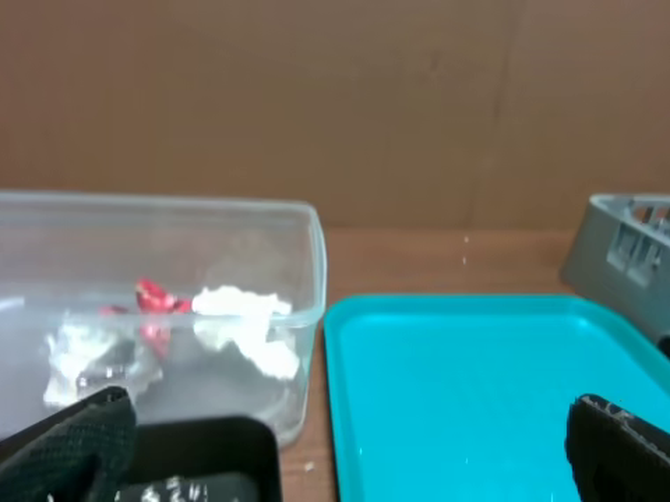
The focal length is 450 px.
How far does the camera sit from pixel 645,403?
(1) 357 millimeters (2) 606 millimeters
Answer: (1) 357 millimeters
How far back from the lens is pixel 352,250?
(1) 1271 millimeters (2) 268 millimeters (3) 2765 millimeters (4) 584 millimeters
Answer: (4) 584 millimeters
depth check: pixel 418,233 vs pixel 438,24, which is farther
(1) pixel 438,24 (2) pixel 418,233
Answer: (2) pixel 418,233
How much distance separates the camera from pixel 433,407?
(1) 1813 millimeters (2) 595 millimeters (3) 1039 millimeters (4) 341 millimeters
Answer: (4) 341 millimeters
Now find how far pixel 433,407 is from pixel 352,250.
(1) 44 millimeters (2) 150 millimeters (3) 81 millimeters (4) 276 millimeters
Answer: (4) 276 millimeters
Find which of pixel 582,42 and pixel 427,367 lies farther from the camera.
(1) pixel 427,367 (2) pixel 582,42
Answer: (2) pixel 582,42
Estimate the real-world distance between pixel 427,367 and pixel 438,24.
(1) 406 millimeters (2) 116 millimeters (3) 217 millimeters (4) 62 millimeters
Answer: (1) 406 millimeters
I'm wondering how far pixel 645,403 is from pixel 418,233.
(1) 148 millimeters (2) 351 millimeters (3) 96 millimeters (4) 228 millimeters
Answer: (2) 351 millimeters
